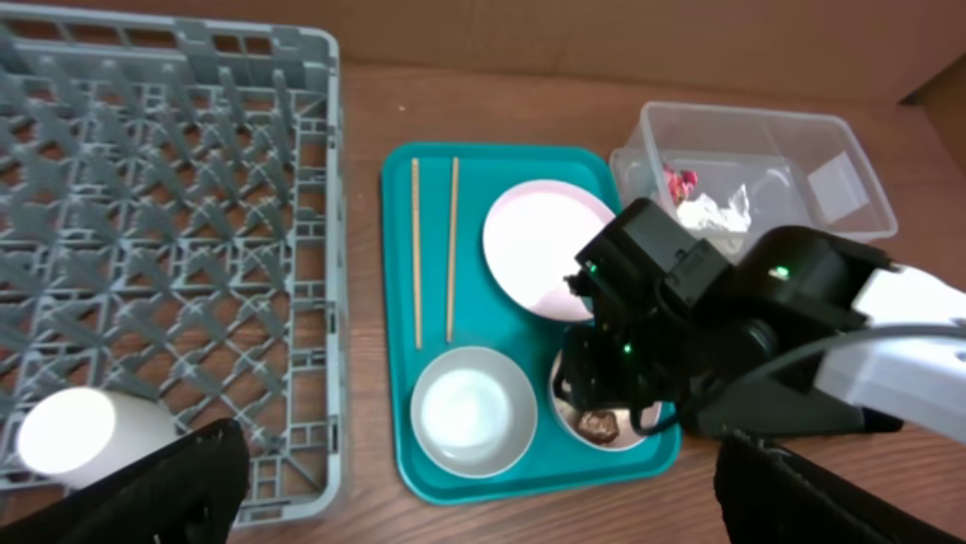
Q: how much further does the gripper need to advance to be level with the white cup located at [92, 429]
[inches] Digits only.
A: 6.9
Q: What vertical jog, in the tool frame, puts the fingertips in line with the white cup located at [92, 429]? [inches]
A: down: 6.6
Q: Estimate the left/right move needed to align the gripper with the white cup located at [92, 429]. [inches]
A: left: 10.4
